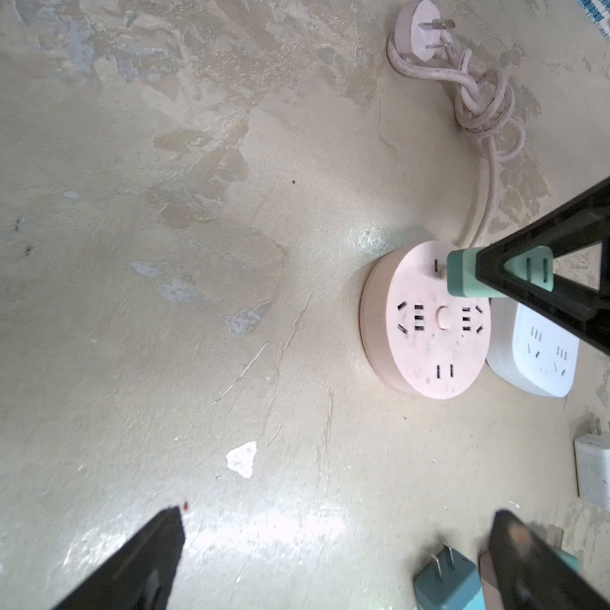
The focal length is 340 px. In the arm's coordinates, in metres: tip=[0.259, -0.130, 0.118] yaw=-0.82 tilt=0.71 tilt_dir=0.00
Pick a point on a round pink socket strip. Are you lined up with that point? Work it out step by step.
Round pink socket strip: pixel (425, 344)
Where the gripper would land if lowered vertically: (233, 402)
Gap right in the image ≈ 0.115 m
Gap up in the image ≈ 0.025 m
Image right, in the arm's axes = (cos(yaw), sin(yaw)) = (cos(-0.82), sin(-0.82)) = (0.682, -0.731)
Image up, in the arm's axes = (-sin(yaw), cos(yaw)) = (0.731, 0.682)
Move = gap right × image right + gap up × image up = 0.115 × (0.682, -0.731) + 0.025 × (0.731, 0.682) = (0.097, -0.067) m
Goal = tip + move = (0.259, -0.130) + (0.097, -0.067) = (0.356, -0.197) m
Length of the move = √(0.097² + (-0.067)²) = 0.118 m
Lined up (within 0.02 m)? 0.118 ≥ 0.02, so no
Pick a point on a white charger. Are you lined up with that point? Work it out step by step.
White charger: pixel (605, 473)
Where the gripper would land if lowered vertically: (233, 402)
Gap right in the image ≈ 0.347 m
Gap up in the image ≈ -0.104 m
Image right, in the arm's axes = (cos(yaw), sin(yaw)) = (cos(-0.82), sin(-0.82)) = (0.682, -0.731)
Image up, in the arm's axes = (-sin(yaw), cos(yaw)) = (0.731, 0.682)
Move = gap right × image right + gap up × image up = 0.347 × (0.682, -0.731) + (-0.104) × (0.731, 0.682) = (0.161, -0.325) m
Goal = tip + move = (0.259, -0.130) + (0.161, -0.325) = (0.420, -0.455) m
Length of the move = √(0.161² + (-0.325)²) = 0.363 m
Lined up (within 0.02 m)? 0.363 ≥ 0.02, so no
